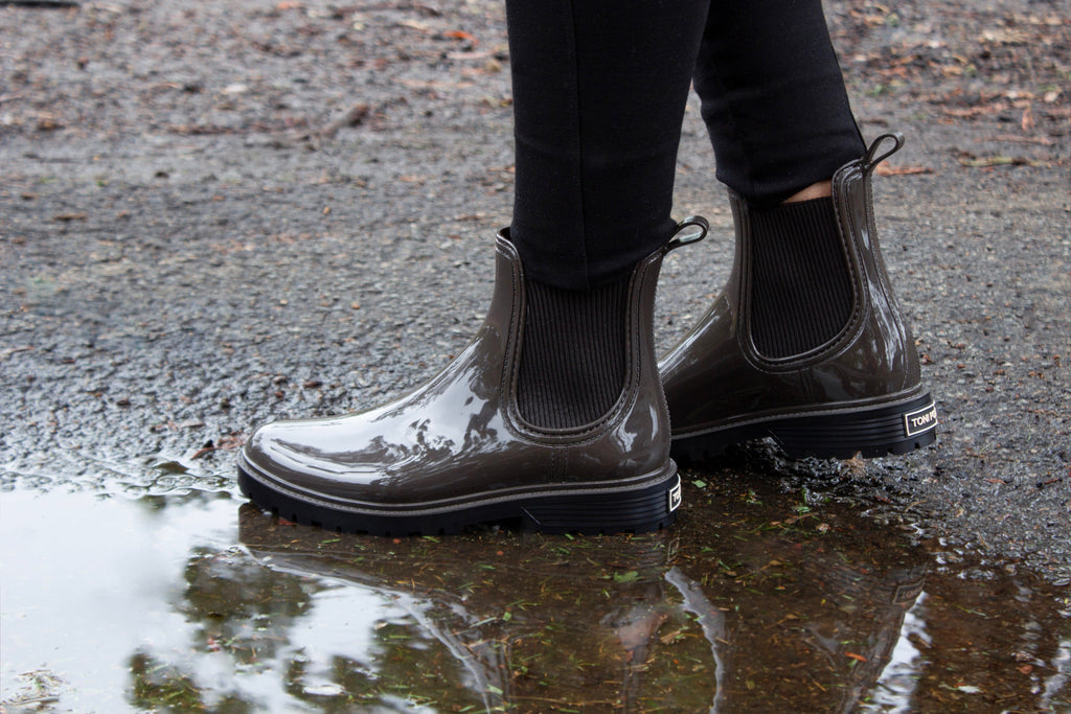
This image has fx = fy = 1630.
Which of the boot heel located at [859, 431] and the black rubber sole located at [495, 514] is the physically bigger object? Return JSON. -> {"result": "black rubber sole"}
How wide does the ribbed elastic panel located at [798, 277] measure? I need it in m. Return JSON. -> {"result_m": 0.065}
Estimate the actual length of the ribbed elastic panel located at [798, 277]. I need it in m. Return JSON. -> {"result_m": 0.103}
